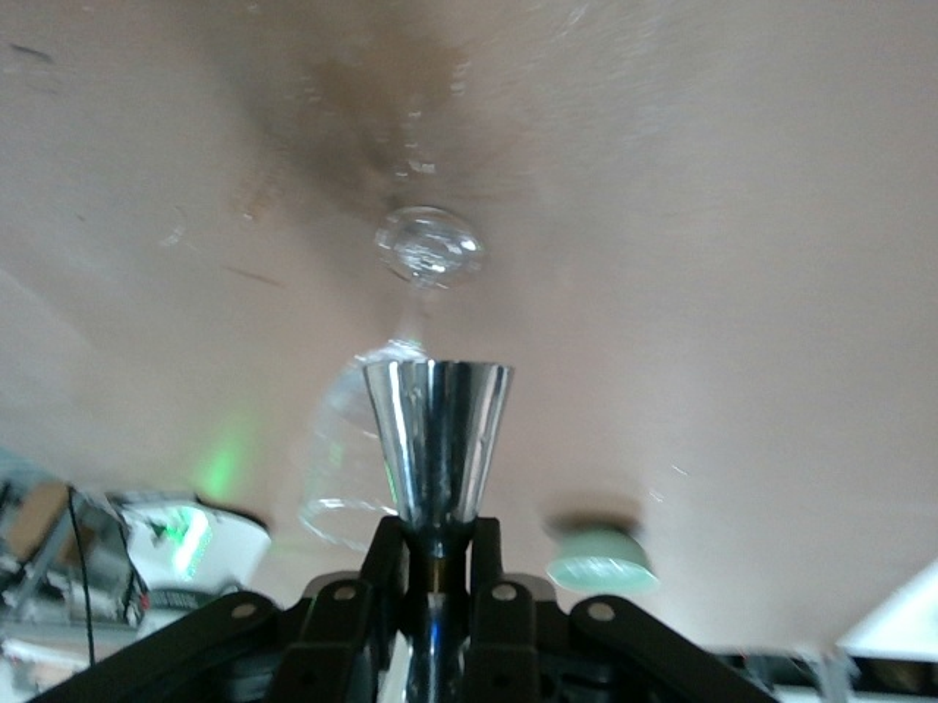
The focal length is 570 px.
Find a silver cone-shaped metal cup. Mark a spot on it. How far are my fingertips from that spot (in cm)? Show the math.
Where the fingertips would meet: at (438, 572), depth ≈ 16.4 cm
Silver cone-shaped metal cup: at (437, 409), depth ≈ 14.1 cm
Ahead = object depth − fingertip depth = 14.1 − 16.4 = -2.3 cm
Right of the fingertips ≈ 0.1 cm
Down from the fingertips ≈ -4.9 cm
Distance = √(ahead² + right² + down²) = √((-2.3)² + 0.1² + (-4.9)²) = 5.4 cm
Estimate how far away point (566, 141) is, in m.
0.309
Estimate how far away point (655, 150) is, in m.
0.307
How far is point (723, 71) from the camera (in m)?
0.271
